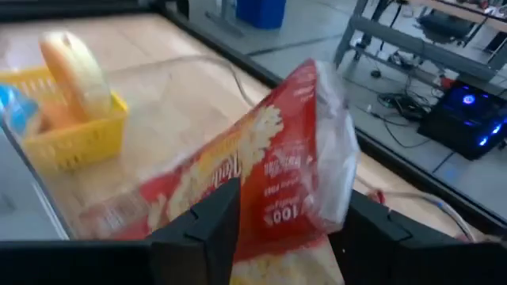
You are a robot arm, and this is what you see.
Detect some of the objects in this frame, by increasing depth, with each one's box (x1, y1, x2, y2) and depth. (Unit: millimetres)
1. blue plastic package: [0, 84, 40, 136]; 204 mm
2. bread bun: [40, 32, 112, 121]; 206 mm
3. yellow plastic basket: [0, 67, 128, 171]; 221 mm
4. bread bun: [41, 102, 82, 131]; 240 mm
5. black computer tower: [417, 81, 507, 160]; 1954 mm

